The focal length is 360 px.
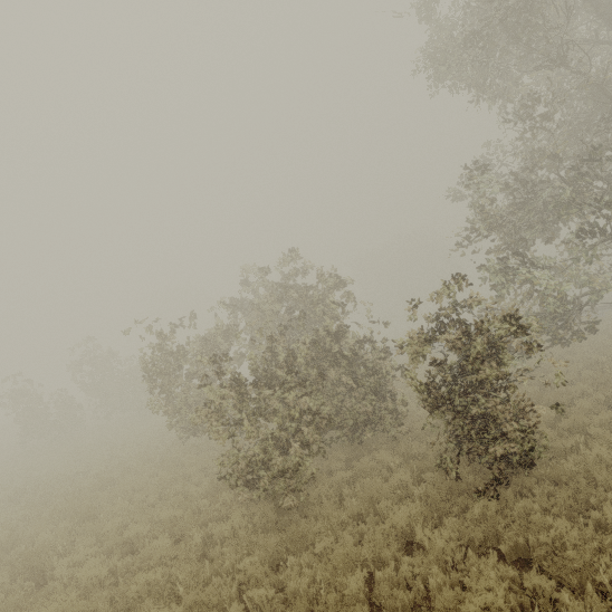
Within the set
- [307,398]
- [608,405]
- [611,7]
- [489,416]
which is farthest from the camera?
[611,7]

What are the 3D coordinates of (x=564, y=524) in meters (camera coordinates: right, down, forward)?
(3.88, 3.28, 5.32)

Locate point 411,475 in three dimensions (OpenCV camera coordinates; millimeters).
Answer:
(2551, 4113, 8578)

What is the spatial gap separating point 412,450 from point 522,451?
3903 millimetres

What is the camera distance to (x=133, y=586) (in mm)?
5987

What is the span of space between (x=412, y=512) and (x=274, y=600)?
2.79 metres

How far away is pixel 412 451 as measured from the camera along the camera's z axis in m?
9.79

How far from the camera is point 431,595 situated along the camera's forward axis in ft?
16.7

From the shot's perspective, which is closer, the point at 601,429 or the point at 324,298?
the point at 601,429

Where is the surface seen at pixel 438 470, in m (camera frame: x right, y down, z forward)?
(3.21, 4.01, 8.61)

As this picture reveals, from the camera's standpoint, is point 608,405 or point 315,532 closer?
point 315,532

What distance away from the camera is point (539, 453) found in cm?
644

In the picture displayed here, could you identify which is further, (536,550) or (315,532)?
(315,532)

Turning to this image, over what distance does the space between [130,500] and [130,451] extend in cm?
639

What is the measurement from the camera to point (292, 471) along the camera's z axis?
7.72 meters

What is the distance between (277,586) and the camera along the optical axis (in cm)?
608

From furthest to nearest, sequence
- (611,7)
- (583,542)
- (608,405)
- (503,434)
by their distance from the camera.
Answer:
(611,7)
(608,405)
(503,434)
(583,542)

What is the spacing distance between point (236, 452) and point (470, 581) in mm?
4983

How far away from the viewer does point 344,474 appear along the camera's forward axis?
907cm

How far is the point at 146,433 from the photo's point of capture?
65.4ft

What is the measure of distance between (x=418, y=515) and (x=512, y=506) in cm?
173

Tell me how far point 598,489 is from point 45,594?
1116 cm

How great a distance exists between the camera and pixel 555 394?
36.6 ft
